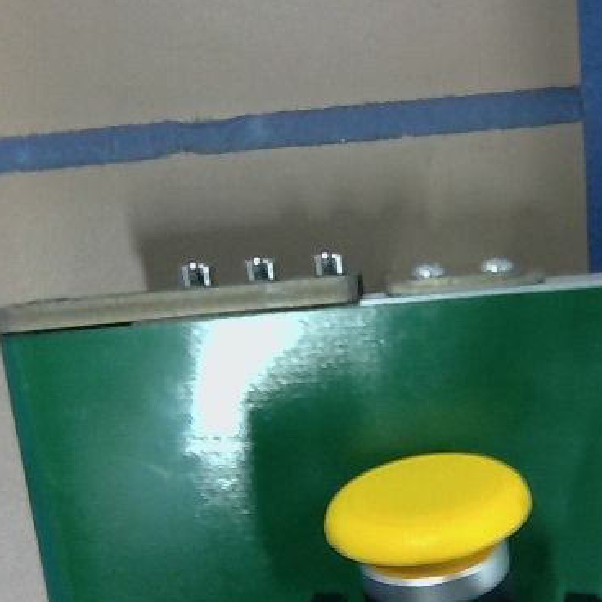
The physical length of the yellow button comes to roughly 41 mm.
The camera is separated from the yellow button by 146 mm.
